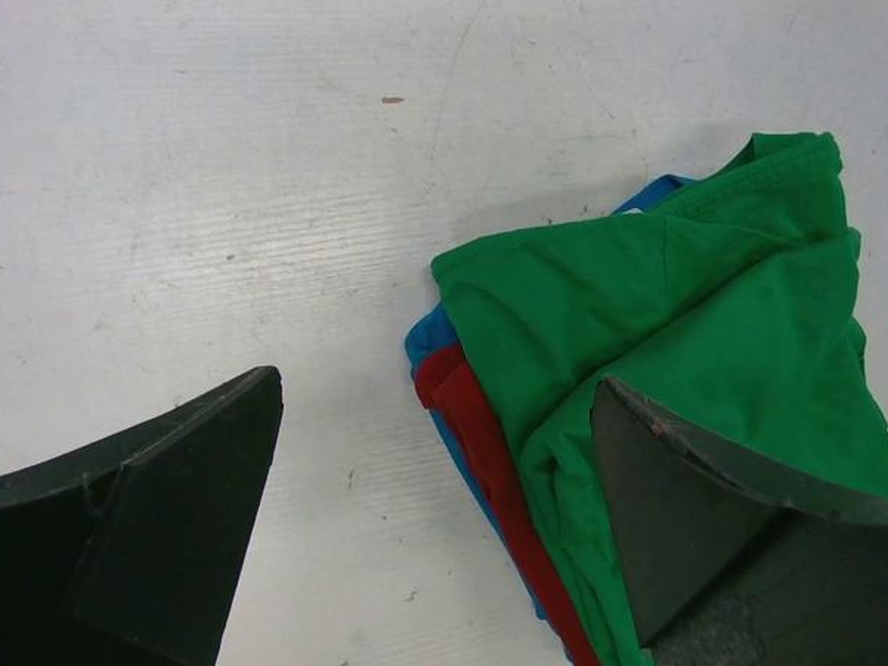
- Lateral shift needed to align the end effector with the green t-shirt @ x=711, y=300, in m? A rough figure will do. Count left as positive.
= -0.12
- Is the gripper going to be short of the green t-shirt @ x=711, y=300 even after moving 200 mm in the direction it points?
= No.
